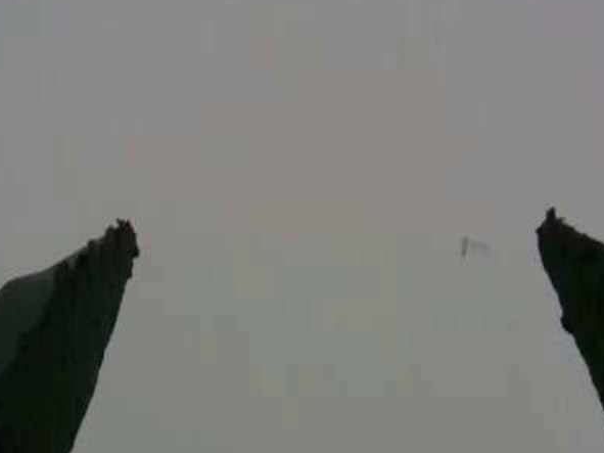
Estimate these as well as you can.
Prompt: I want to know how far pixel 329,231 is from the camera.
a. 0.28 metres b. 0.60 metres
Response: a

Prompt: Work out how far pixel 411,215 is from pixel 329,231.
a. 0.07 metres b. 0.10 metres c. 0.05 metres
Response: c

Prompt: Pixel 462,293 and pixel 434,143: distance?
a. 0.13 metres b. 0.07 metres
Response: b

Prompt: How far from the camera would you say pixel 386,169 is?
a. 0.28 metres b. 0.15 metres c. 0.08 metres
Response: a

Prompt: Need depth of pixel 277,297 from the camera.
a. 0.13 metres b. 0.28 metres c. 0.19 metres
Response: b

Prompt: depth of pixel 434,143
a. 0.58 metres b. 0.28 metres
Response: b

Prompt: Let me check the distance from pixel 277,297 to pixel 386,169.
a. 0.08 metres b. 0.06 metres c. 0.19 metres d. 0.12 metres
Response: a

Prompt: Give the depth of pixel 462,293 relative to the camera.
a. 0.03 metres b. 0.06 metres c. 0.13 metres d. 0.28 metres
Response: d

